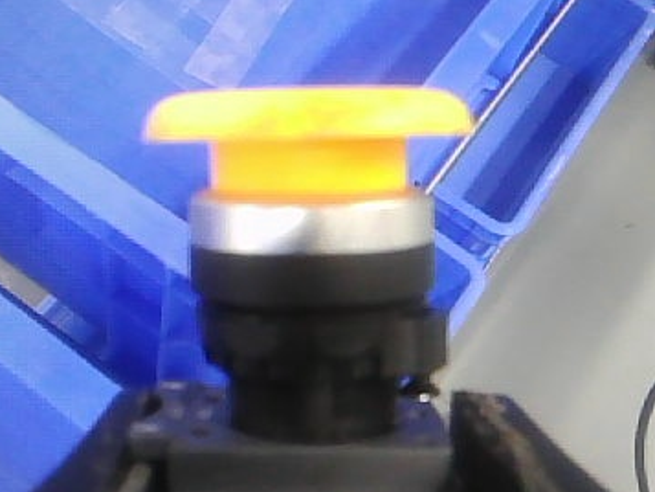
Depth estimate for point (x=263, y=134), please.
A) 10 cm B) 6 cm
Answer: A
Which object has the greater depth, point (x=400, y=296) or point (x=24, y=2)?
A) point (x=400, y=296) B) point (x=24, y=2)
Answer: B
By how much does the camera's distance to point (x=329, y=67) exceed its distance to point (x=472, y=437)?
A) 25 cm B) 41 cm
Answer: B
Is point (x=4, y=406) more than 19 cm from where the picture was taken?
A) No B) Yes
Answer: B
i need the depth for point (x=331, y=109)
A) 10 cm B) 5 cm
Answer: A
